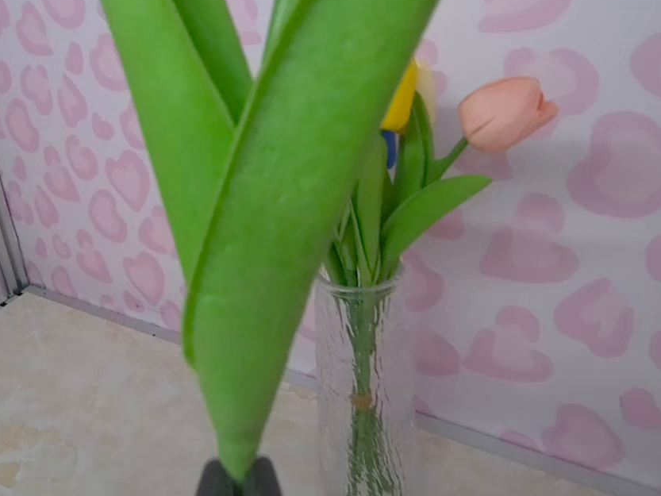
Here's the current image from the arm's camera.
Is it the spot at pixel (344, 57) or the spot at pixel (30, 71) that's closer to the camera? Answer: spot at pixel (344, 57)
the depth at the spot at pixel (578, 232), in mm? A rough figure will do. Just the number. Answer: 445
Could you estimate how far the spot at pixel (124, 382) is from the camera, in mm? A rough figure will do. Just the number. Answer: 597
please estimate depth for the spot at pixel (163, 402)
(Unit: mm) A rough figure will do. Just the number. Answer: 571
